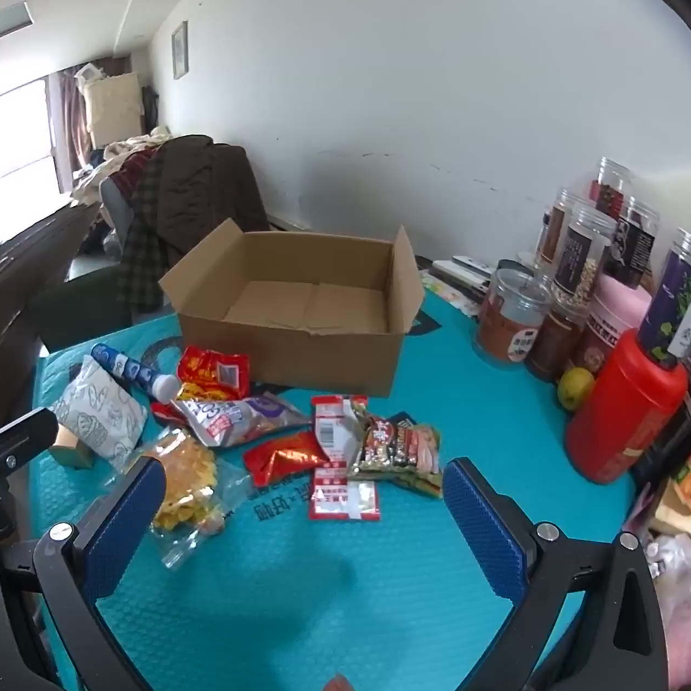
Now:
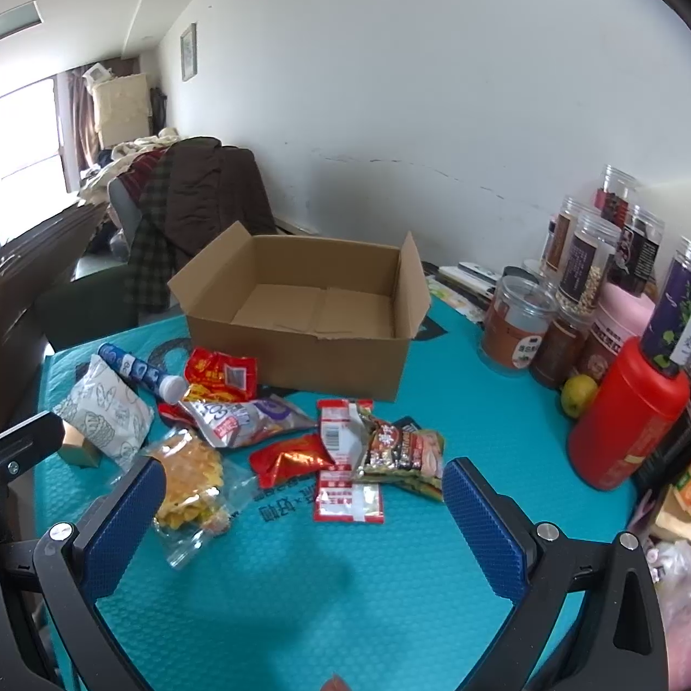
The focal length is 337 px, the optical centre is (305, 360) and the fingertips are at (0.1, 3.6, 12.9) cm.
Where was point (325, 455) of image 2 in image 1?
[319, 452]
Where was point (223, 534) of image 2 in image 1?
[218, 534]
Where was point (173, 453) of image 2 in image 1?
[166, 453]
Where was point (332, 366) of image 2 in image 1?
[325, 362]
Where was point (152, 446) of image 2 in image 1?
[145, 446]
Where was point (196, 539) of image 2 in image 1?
[191, 539]
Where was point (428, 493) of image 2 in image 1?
[425, 490]
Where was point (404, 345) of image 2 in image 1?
[398, 340]
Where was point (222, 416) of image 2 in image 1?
[214, 415]
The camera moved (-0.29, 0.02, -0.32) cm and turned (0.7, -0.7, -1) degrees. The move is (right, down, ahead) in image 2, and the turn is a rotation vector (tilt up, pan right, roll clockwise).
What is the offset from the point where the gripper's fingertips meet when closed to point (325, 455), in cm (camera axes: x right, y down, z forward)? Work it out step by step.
Match in image 1: (319, 452)
Lens distortion: small
Corrected for the turn = (319, 452) rotated by (-0.7, 0.7, 1) degrees = (322, 457)
Parallax in x = 322 - 325 = -3 px, too small to triangulate
Depth by eye: about 28.1 cm
Right of the camera: about 1.7 cm
Down from the camera: about 8.2 cm
Offset = (right, down, depth) - fingertips = (1.7, 8.2, 28.1) - (0.1, 3.6, 12.9) = (1.6, 4.6, 15.2) cm
Between the fingers? no
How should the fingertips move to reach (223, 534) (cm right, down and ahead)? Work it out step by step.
Match in image 1: (218, 534)
Lens distortion: too large to triangulate
Depth by eye: about 24.8 cm
Right of the camera: about -6.8 cm
Down from the camera: about 14.6 cm
Offset = (right, down, depth) - fingertips = (-6.8, 14.6, 24.8) - (0.1, 3.6, 12.9) = (-6.9, 11.0, 11.9) cm
Between the fingers? no
